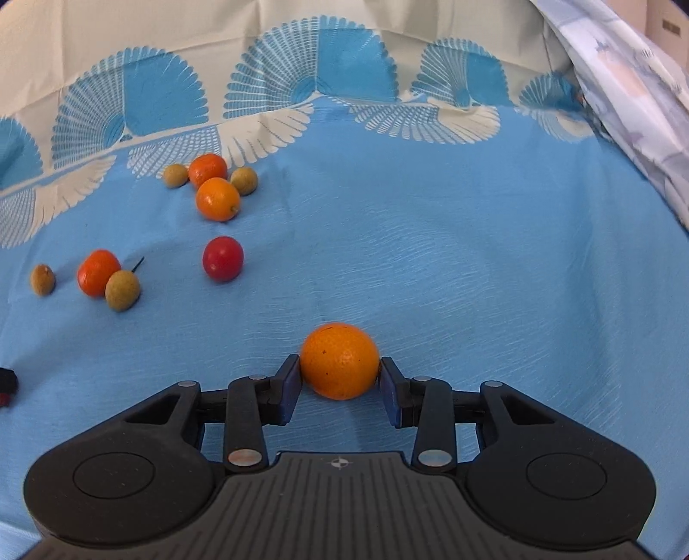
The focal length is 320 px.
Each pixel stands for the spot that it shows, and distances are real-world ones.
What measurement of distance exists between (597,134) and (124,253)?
31.19 inches

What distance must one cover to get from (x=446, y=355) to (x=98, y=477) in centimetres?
15.9

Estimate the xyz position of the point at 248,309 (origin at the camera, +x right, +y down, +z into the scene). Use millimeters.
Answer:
(-55, 12, 188)

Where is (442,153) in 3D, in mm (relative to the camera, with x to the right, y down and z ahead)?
(114, -154, 331)

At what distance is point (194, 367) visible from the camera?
16.0cm

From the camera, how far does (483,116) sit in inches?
15.78

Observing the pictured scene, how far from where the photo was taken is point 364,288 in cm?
19.5

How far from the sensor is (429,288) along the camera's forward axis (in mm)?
193

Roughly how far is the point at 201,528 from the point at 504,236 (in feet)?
0.87

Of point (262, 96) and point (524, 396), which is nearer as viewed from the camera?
point (524, 396)

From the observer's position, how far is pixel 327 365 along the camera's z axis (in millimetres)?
122

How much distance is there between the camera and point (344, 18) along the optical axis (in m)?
0.34

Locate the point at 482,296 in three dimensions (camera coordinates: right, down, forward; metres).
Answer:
(0.089, 0.005, 0.190)

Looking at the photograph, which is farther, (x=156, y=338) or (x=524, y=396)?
(x=156, y=338)

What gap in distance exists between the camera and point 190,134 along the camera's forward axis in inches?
14.33

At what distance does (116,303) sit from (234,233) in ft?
0.34

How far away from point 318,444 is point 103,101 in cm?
51.0

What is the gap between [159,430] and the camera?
61 mm

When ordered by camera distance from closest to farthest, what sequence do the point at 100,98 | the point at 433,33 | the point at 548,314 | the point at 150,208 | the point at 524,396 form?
the point at 524,396, the point at 548,314, the point at 150,208, the point at 100,98, the point at 433,33

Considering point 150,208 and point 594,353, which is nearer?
point 594,353

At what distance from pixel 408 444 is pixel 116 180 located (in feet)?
1.34

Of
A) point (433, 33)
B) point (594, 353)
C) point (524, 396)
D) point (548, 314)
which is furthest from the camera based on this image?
point (433, 33)

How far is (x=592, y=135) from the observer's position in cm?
40.1
